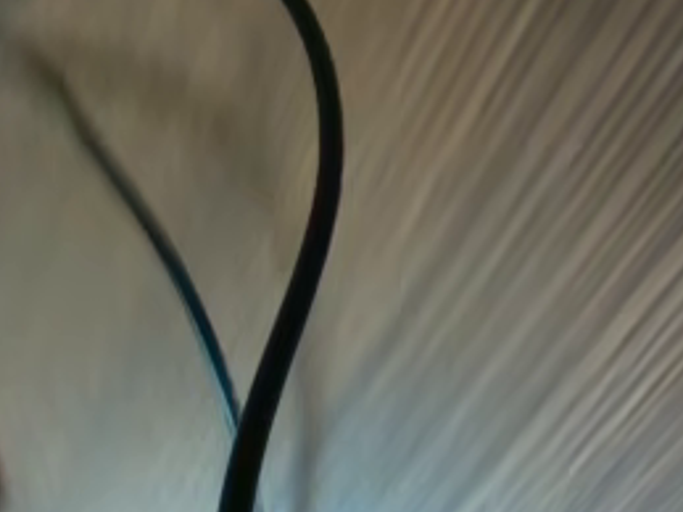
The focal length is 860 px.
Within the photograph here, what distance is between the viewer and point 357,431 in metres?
0.170

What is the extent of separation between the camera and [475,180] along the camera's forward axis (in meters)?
0.155

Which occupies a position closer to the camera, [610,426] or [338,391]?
[610,426]

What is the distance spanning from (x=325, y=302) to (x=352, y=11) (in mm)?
56

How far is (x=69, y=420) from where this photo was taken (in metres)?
0.208

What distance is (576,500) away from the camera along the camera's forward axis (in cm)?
15.1

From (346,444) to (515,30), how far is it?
83mm

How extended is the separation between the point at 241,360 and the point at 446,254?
5.1 cm

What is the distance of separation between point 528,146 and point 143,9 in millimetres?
91

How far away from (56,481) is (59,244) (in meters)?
0.062

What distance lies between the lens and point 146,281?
0.632 ft

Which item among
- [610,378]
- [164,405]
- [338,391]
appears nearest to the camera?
[610,378]

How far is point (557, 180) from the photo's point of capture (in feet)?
0.487

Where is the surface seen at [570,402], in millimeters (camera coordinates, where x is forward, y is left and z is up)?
(150, -38, -25)

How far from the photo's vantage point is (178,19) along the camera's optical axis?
0.599 ft

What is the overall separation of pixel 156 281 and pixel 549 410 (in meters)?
0.089

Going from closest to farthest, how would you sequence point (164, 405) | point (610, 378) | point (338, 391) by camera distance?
point (610, 378) → point (338, 391) → point (164, 405)

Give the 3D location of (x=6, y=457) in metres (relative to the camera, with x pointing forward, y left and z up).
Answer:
(0.220, 0.091, -0.055)

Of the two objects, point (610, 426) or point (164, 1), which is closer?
point (610, 426)

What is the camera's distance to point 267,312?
0.581 feet

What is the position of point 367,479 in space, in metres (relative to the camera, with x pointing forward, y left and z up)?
(0.169, -0.005, -0.044)

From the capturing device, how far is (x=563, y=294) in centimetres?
14.9
